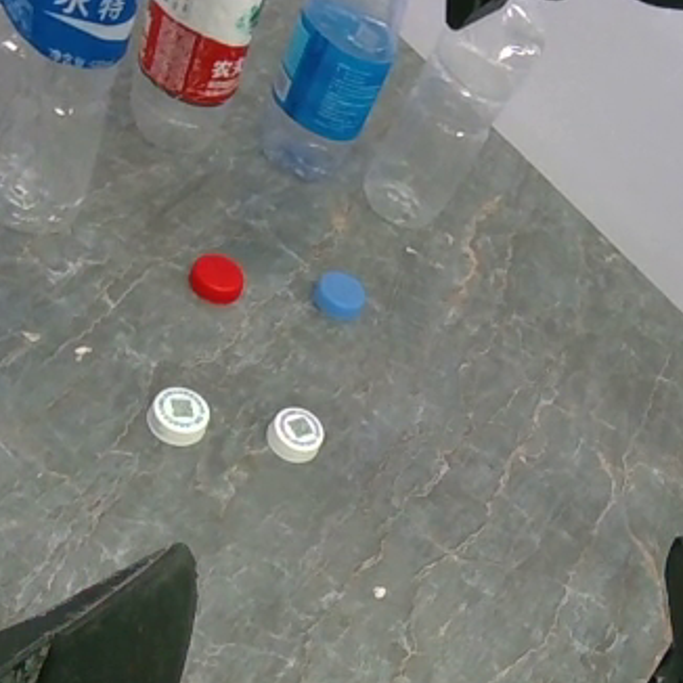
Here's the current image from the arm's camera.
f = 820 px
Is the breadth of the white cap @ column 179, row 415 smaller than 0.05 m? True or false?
true
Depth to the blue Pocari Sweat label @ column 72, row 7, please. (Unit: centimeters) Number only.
35.9
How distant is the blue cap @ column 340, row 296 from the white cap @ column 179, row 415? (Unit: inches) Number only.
6.0
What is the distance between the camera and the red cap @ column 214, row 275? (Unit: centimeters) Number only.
49.5
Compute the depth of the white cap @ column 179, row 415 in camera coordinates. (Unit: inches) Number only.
17.0
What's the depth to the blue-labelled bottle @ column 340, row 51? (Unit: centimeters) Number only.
51.8
